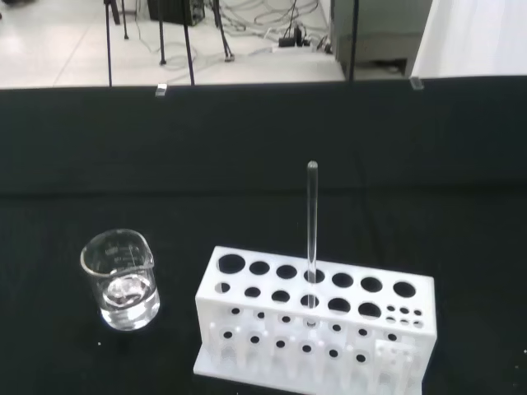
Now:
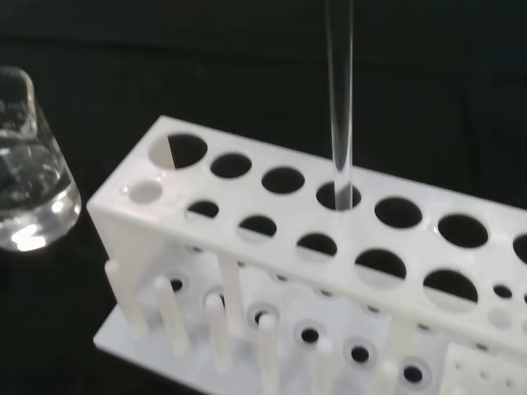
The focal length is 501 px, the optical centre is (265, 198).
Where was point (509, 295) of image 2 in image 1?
[393, 309]
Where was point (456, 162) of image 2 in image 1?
[366, 241]
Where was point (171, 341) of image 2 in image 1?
[239, 361]
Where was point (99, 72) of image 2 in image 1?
[138, 209]
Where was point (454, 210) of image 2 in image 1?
[366, 275]
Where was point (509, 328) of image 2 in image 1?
[395, 323]
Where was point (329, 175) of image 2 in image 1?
[307, 266]
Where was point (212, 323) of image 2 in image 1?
[265, 346]
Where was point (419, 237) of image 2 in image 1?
[353, 290]
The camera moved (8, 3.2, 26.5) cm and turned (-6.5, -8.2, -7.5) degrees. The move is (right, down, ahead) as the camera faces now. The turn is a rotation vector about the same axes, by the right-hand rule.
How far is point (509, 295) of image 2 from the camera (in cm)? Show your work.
In image 1: (393, 309)
Lens distortion: small
Without the rotation = (393, 309) rotated by (6.5, 8.2, 7.5) degrees = (456, 275)
Parallax in x = 456 - 509 = -53 px
Pixels from centre = 456 - 265 = 191 px
Depth = (focal length * move right - pixels from centre * move ahead) / parallax = (501 * 8 - 191 * 26.5) / (-53) = (4008 - 5061.5) / (-53) = -1053.5 / (-53) = 19.9 cm
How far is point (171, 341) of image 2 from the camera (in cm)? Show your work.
In image 1: (239, 361)
Lens distortion: small
Without the rotation = (239, 361) rotated by (6.5, 8.2, 7.5) degrees = (294, 300)
Parallax in x = 294 - 171 = 123 px
Pixels from centre = 294 - 265 = 29 px
Depth = (focal length * move right - pixels from centre * move ahead) / parallax = (501 * 8 - 29 * 26.5) / 123 = (4008 - 768.5) / 123 = 3239.5 / 123 = 26.3 cm
